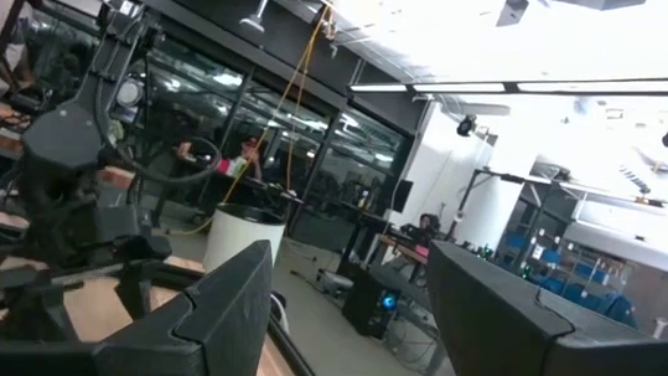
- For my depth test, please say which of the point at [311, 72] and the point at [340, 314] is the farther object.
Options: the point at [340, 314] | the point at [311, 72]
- the point at [311, 72]
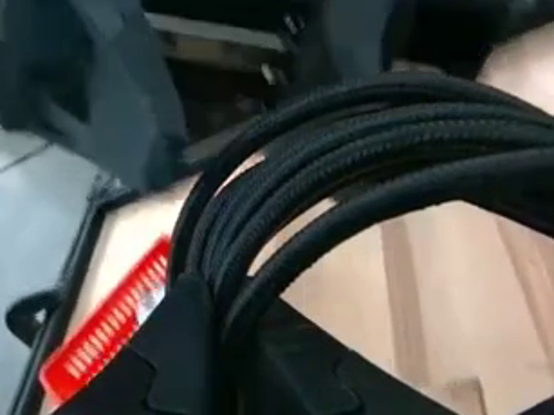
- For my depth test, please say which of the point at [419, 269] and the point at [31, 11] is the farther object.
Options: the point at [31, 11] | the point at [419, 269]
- the point at [419, 269]
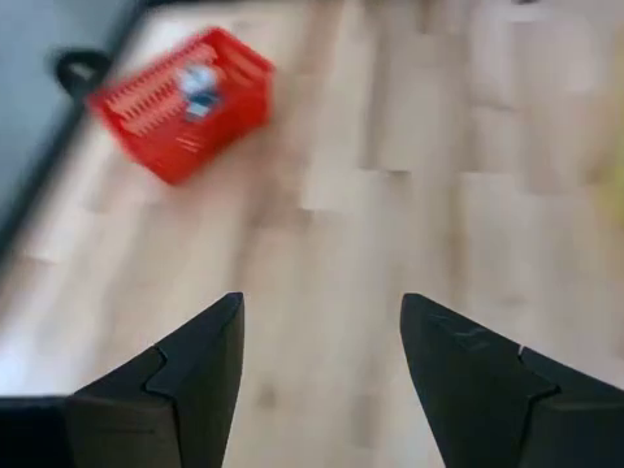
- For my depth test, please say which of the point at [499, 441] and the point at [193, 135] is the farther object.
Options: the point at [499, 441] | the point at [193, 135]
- the point at [193, 135]
